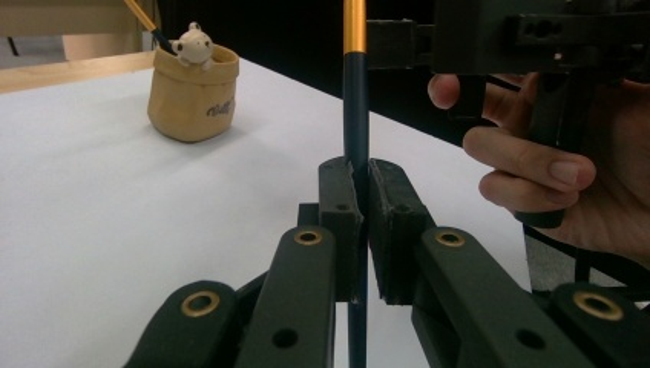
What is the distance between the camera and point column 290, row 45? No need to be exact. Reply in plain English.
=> Along the camera's viewing axis, point column 290, row 45 is 1.02 m out.
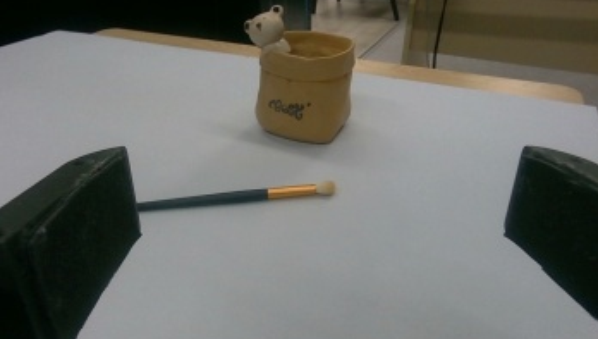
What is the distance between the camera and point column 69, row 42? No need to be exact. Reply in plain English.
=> Along the camera's viewing axis, point column 69, row 42 is 0.60 m out.
